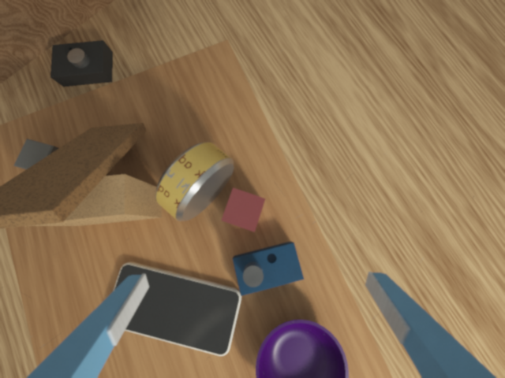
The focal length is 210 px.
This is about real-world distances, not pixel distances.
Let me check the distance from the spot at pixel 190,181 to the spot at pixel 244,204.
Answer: 67 mm
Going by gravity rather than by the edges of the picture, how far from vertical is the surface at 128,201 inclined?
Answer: 2°
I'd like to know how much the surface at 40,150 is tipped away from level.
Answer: 0°
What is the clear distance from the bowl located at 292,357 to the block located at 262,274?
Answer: 34 mm
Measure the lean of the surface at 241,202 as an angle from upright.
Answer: 90°
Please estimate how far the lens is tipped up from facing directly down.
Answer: 10°
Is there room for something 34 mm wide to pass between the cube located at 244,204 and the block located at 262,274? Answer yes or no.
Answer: no
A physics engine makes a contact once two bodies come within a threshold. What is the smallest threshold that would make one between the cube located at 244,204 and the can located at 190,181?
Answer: 14 mm
